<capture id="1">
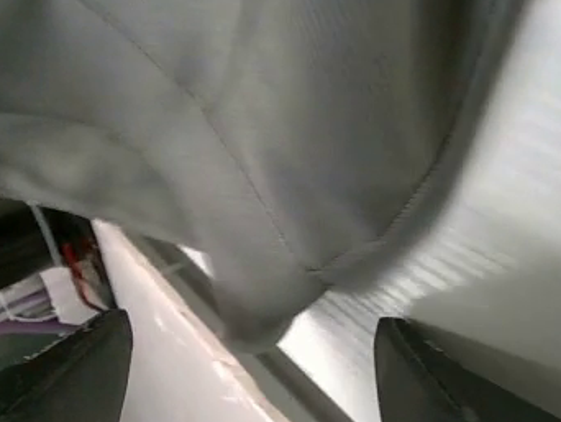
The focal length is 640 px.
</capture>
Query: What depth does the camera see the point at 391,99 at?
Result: roughly 11.3 cm
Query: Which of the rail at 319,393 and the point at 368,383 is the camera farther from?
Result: the rail at 319,393
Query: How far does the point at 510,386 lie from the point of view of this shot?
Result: roughly 12.3 cm
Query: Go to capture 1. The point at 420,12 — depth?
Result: roughly 10.0 cm
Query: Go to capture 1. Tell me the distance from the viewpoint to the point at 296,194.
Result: roughly 14.3 cm
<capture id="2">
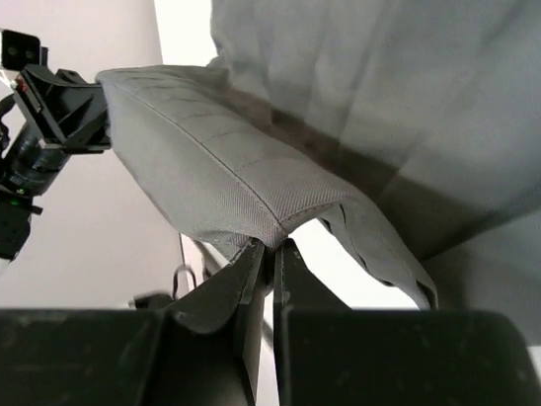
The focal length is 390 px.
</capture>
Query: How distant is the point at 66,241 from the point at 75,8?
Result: roughly 47.0 cm
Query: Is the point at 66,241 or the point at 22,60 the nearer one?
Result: the point at 22,60
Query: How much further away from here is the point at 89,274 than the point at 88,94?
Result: roughly 48.4 cm
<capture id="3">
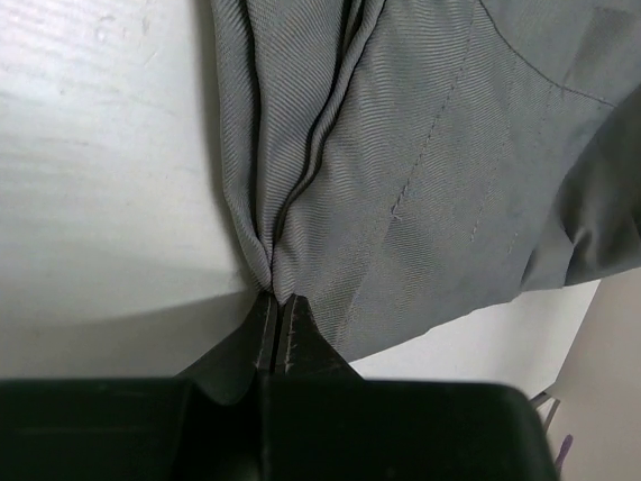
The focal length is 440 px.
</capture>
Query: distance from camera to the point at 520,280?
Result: roughly 31.3 cm
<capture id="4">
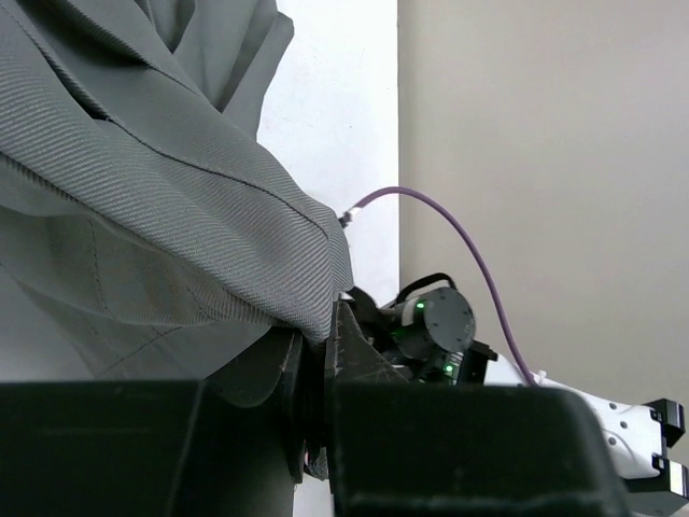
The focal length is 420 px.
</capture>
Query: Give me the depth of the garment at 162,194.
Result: roughly 11.5 cm
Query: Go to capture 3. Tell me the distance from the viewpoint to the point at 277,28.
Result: roughly 11.4 cm
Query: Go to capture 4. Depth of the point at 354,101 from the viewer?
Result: roughly 62.5 cm
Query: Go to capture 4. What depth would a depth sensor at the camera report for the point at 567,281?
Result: roughly 70.6 cm
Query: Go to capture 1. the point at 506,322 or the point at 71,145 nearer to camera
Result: the point at 506,322
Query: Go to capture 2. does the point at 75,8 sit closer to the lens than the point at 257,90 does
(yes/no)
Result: no
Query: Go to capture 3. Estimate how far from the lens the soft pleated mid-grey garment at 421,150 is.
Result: roughly 17.8 cm
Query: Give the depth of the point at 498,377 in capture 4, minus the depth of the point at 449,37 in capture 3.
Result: 24.9 cm
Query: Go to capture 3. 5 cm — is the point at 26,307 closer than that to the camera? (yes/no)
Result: no
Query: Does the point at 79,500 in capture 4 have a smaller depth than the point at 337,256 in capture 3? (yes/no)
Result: yes
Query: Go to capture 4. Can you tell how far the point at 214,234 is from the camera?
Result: roughly 11.8 cm
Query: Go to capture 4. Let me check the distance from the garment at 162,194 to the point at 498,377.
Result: roughly 38.7 cm
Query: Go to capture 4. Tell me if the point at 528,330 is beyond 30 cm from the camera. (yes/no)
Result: yes
